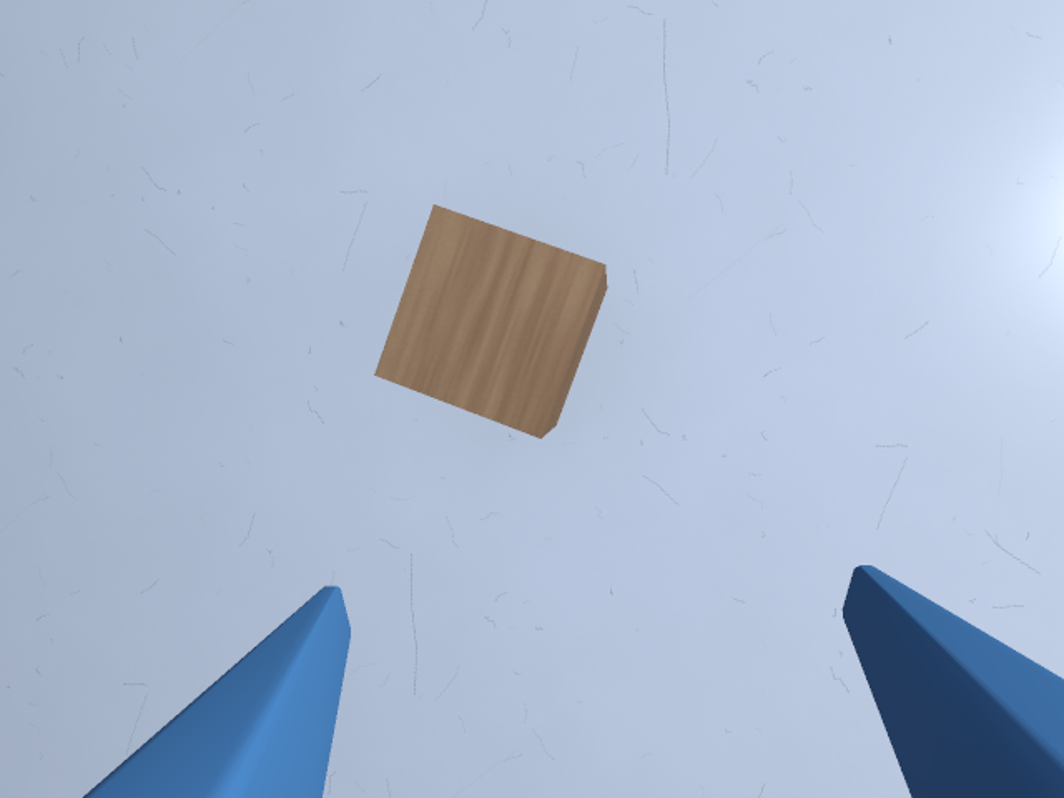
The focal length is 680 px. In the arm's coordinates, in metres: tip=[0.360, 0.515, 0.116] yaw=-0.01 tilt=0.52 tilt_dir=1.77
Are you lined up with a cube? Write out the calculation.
Cube: pixel (492, 321)
Where the gripper would land: (604, 505)
Offset right in the image ≈ -0.025 m
Offset up in the image ≈ 0.055 m
Image right, in the arm's axes = (cos(yaw), sin(yaw)) = (cos(-0.01), sin(-0.01)) = (1.000, -0.010)
Image up, in the arm's axes = (-sin(yaw), cos(yaw)) = (0.010, 1.000)
Move = offset right × image right + offset up × image up = -0.025 × (1.000, -0.010) + 0.055 × (0.010, 1.000) = (-0.024, 0.055) m
New position = tip + move = (0.360, 0.515) + (-0.024, 0.055) = (0.336, 0.570) m
Distance to move = √((-0.024)² + 0.055²) = 0.060 m
Lined up (within 0.02 m)? 0.060 ≥ 0.02, so no
